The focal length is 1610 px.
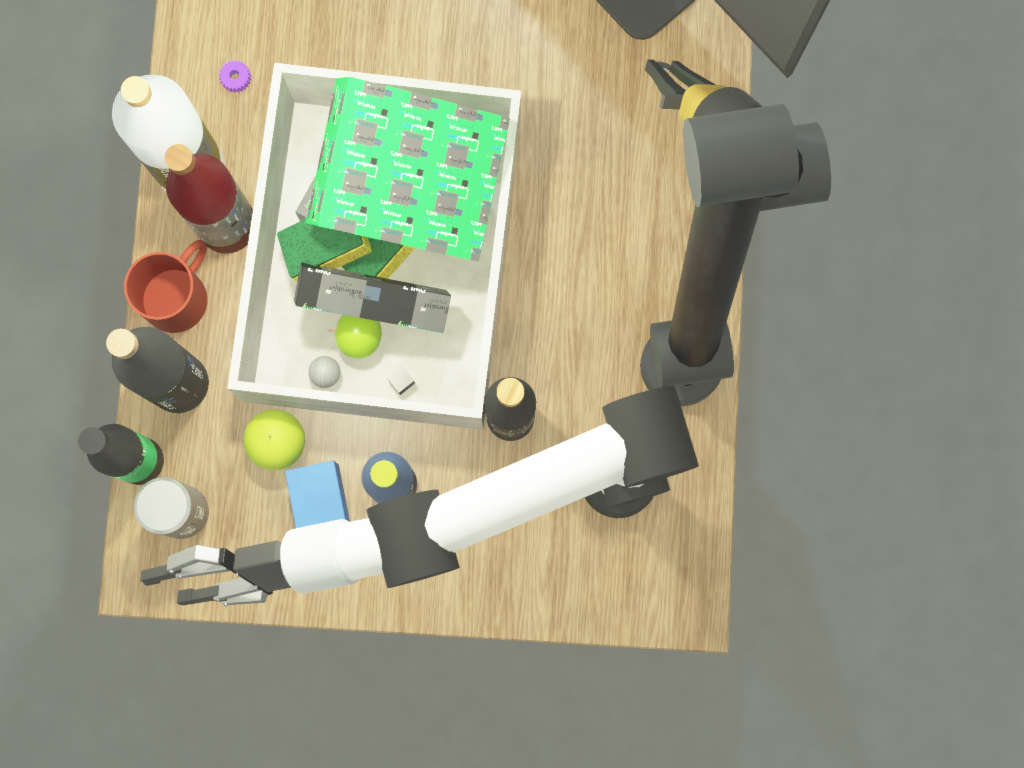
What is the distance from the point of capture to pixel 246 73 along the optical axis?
2.06m

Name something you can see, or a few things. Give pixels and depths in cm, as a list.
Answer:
- sponge (319, 247): 193.0 cm
- cube (401, 380): 198.7 cm

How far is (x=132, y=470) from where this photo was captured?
6.165 ft

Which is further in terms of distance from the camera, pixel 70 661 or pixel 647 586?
pixel 70 661

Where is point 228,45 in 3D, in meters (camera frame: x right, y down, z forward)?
(-0.365, -0.436, 2.077)

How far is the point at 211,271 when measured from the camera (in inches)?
80.11

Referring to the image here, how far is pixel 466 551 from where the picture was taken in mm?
1985

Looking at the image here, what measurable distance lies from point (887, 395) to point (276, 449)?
125.6cm

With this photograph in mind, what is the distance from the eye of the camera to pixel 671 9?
2.07 meters

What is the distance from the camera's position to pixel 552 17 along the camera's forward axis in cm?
208.3

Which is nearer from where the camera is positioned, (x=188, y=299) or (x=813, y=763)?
(x=188, y=299)

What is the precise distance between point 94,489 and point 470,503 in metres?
1.42

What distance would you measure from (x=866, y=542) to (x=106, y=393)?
1.33 meters

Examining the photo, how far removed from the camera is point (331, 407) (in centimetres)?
195.8

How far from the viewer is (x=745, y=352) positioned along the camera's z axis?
2.79 metres

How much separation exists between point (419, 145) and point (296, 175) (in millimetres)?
247

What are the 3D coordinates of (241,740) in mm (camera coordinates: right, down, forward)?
(-452, 595, 2696)

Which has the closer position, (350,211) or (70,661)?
(350,211)
